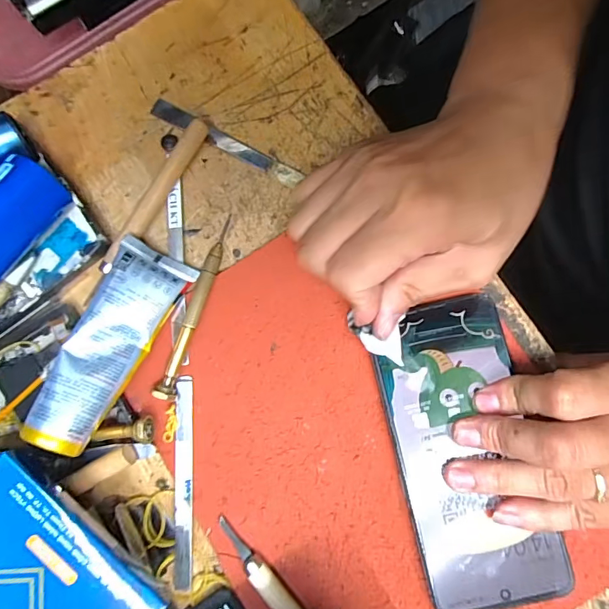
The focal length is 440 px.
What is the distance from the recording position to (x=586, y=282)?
300mm

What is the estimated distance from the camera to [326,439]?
0.243 metres

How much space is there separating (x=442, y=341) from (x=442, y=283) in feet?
0.131

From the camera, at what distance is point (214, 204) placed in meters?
0.267

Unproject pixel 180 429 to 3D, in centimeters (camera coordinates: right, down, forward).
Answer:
(-6.9, 7.0, 24.3)

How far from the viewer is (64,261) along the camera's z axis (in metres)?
0.259

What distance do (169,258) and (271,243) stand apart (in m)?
0.060

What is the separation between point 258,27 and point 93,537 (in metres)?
0.301

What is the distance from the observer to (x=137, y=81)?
0.277 meters

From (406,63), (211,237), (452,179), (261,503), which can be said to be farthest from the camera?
(406,63)

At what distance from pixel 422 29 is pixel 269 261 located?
0.719 meters

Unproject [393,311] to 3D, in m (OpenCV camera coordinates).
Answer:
(0.046, 0.004, 0.223)

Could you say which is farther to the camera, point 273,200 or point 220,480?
point 273,200

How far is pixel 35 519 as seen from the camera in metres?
0.186

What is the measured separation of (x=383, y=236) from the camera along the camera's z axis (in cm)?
18.6

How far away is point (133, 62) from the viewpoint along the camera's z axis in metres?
0.278

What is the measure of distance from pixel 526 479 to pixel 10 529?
232 millimetres

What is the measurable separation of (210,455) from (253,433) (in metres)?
0.027

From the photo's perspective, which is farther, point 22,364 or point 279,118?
point 279,118

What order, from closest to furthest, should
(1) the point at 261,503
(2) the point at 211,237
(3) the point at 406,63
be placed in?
1. (1) the point at 261,503
2. (2) the point at 211,237
3. (3) the point at 406,63

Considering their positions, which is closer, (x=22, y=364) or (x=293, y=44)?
(x=22, y=364)

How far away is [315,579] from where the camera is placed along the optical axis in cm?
23.2

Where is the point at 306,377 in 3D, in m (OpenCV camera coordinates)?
(0.001, 0.042, 0.247)
